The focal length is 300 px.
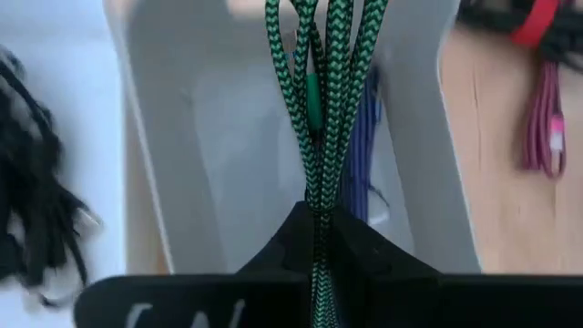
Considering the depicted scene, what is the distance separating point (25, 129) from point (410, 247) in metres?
0.228

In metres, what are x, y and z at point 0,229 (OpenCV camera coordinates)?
(-0.145, 0.031, 0.144)

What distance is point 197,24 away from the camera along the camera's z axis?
0.134 m

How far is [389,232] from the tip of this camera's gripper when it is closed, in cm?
10.4

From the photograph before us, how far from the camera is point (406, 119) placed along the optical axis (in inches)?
6.68

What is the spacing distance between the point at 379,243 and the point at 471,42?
209 millimetres

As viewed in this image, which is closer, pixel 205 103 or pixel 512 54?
pixel 205 103

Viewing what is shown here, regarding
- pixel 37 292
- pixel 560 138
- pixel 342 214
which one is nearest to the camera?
pixel 342 214

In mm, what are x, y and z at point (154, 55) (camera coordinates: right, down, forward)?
(-63, -50, 132)

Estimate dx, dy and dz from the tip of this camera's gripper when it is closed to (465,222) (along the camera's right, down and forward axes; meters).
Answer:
(0.070, 0.007, 0.028)

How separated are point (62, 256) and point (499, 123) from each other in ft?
0.968

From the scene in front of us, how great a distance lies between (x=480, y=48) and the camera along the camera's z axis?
8.44 inches

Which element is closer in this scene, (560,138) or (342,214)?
(342,214)

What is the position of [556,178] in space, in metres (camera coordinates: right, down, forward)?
(0.194, 0.009, 0.216)

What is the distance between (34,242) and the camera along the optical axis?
6.04 inches

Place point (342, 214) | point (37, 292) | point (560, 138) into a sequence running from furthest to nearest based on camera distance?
point (560, 138)
point (37, 292)
point (342, 214)

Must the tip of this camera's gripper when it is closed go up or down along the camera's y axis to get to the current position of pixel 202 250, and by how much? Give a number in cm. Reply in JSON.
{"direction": "down", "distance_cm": 2.9}

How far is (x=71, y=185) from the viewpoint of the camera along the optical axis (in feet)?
0.552

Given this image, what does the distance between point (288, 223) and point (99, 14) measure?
0.510 feet

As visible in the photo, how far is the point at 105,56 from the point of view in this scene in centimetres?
17.3

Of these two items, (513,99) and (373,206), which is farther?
(513,99)

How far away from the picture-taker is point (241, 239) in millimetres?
182

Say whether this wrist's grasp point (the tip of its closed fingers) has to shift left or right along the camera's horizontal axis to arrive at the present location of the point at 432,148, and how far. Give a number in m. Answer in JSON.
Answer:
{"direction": "right", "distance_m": 0.061}

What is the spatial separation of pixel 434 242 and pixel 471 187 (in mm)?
73

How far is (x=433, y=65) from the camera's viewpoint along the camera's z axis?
0.134m

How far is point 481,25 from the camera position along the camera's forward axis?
196 millimetres

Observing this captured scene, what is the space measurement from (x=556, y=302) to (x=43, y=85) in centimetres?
22.9
